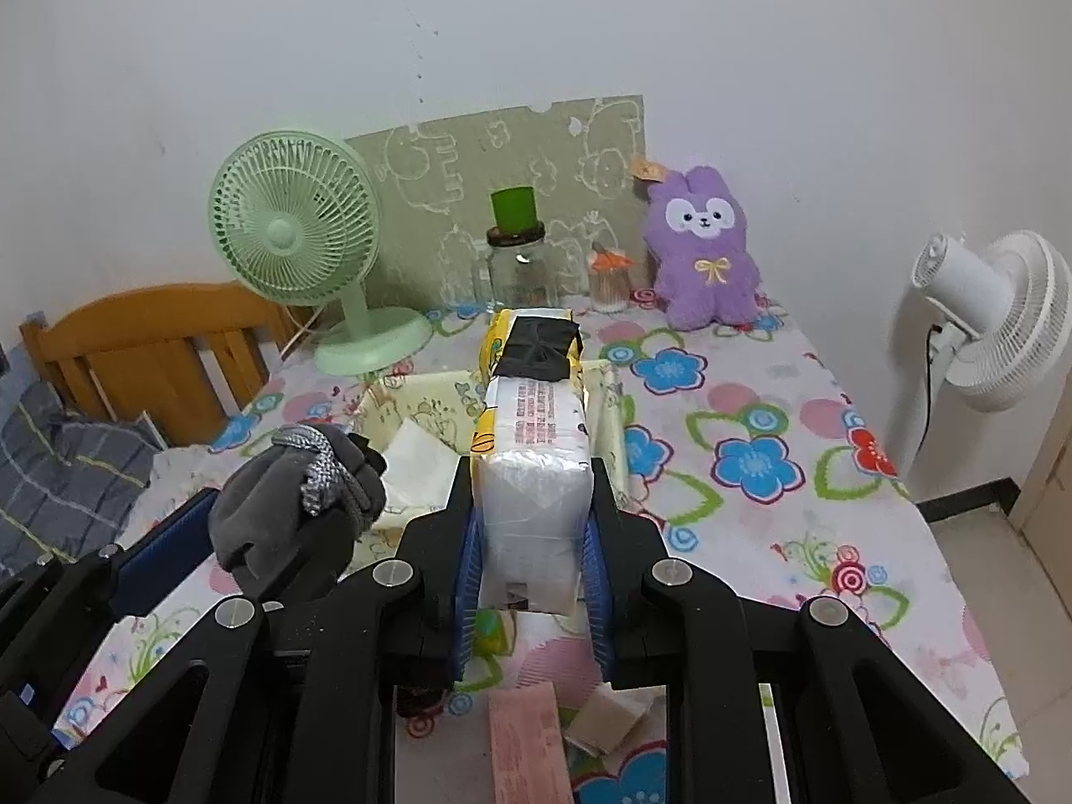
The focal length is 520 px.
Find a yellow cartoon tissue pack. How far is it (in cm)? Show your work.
Pixel: (530, 444)
Edges: (471, 461), (590, 461)
Apparent span = 590 − 471 = 119 px
True span ≈ 2.2 cm
Depth = focal length × true span / apparent span = 520 × 2.2 / 119 = 9.6 cm
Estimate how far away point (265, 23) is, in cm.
60.1
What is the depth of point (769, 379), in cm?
50.3
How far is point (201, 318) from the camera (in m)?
0.812
